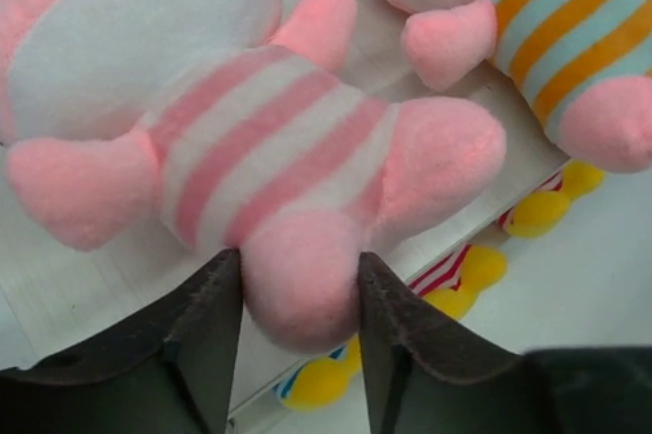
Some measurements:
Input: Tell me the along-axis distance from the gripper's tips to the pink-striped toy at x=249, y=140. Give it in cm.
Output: ~2.6 cm
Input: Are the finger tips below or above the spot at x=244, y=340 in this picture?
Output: above
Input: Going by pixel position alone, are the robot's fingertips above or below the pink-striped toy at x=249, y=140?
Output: below
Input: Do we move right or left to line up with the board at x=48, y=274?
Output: left
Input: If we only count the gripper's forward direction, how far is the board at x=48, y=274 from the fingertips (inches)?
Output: ~0.7 in
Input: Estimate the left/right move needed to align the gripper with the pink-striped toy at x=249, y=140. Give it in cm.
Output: 1.4 cm left
